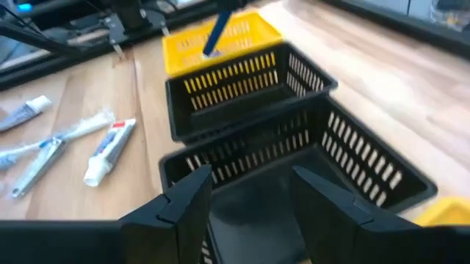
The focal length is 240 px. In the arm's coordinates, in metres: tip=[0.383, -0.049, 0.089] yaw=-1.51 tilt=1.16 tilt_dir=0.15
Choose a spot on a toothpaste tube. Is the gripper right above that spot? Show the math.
Toothpaste tube: at (101, 161)
Going straight down, the gripper lands at: (274, 250)
Offset right in the image ~ -0.173 m
Offset up in the image ~ 0.099 m
Image right, in the arm's axes = (cos(yaw), sin(yaw)) = (cos(-1.51), sin(-1.51)) = (0.061, -0.998)
Image up, in the arm's axes = (-sin(yaw), cos(yaw)) = (0.998, 0.061)
Move = offset right * image right + offset up * image up = -0.173 * (0.061, -0.998) + 0.099 * (0.998, 0.061) = (0.088, 0.179) m
Target = tip + move = (0.383, -0.049) + (0.088, 0.179) = (0.471, 0.130) m
Distance to move = sqrt(0.088**2 + 0.179**2) = 0.199 m
Lined up (within 0.02 m)? 0.199 >= 0.02, so no
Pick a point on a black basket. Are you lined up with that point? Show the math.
Black basket: at (219, 94)
Going straight down, the gripper lands at: (274, 250)
Offset right in the image ~ -0.046 m
Offset up in the image ~ 0.185 m
Image right, in the arm's axes = (cos(yaw), sin(yaw)) = (cos(-1.51), sin(-1.51)) = (0.061, -0.998)
Image up, in the arm's axes = (-sin(yaw), cos(yaw)) = (0.998, 0.061)
Move = offset right * image right + offset up * image up = -0.046 * (0.061, -0.998) + 0.185 * (0.998, 0.061) = (0.182, 0.057) m
Target = tip + move = (0.383, -0.049) + (0.182, 0.057) = (0.565, 0.008) m
Distance to move = sqrt(0.182**2 + 0.057**2) = 0.191 m
Lined up (within 0.02 m)? 0.191 >= 0.02, so no
